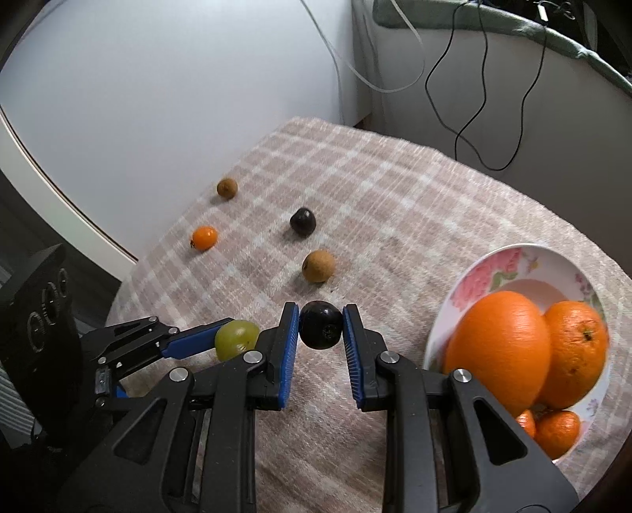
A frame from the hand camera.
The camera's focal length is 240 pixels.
Q: how far away is the small black fruit @ (321, 324) from the point at (422, 155)
Use m. No need to be exact.
A: 0.24 m
Q: camera to the point at (119, 214) longer than camera to the flowered plate @ (509, 260)?
A: yes
Q: Need to know how much deeper the point at (488, 272) is than the small black fruit @ (321, 324). Use m. No need to be exact.
A: 0.03 m
Q: depth of the point at (327, 160)
Use m. No need to be exact.
A: 0.28 m
Q: Which of the point at (354, 124) and the point at (422, 155) is at the greater distance from the camera?
A: the point at (354, 124)
Q: Checking: how far is the point at (354, 248) from my camera right now? Use m. No need to be exact.
A: 0.21 m
Q: Estimate the true distance between the point at (488, 272) and the flowered plate @ (509, 260). Use m. No need to be exact.
A: 0.02 m
